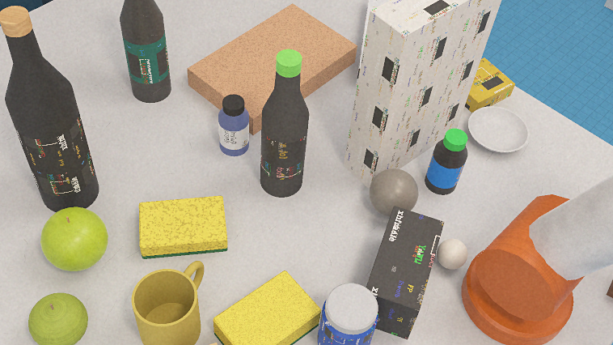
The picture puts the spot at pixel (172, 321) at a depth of 84.6 cm.
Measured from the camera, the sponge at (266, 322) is 81.5 cm away.
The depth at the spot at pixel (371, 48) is 83.7 cm.
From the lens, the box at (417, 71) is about 85.9 cm away.
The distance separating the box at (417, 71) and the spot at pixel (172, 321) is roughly 42.4 cm.
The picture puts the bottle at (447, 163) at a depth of 94.8 cm.
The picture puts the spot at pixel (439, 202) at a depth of 99.3 cm.
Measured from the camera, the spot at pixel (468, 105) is 110.6 cm away.
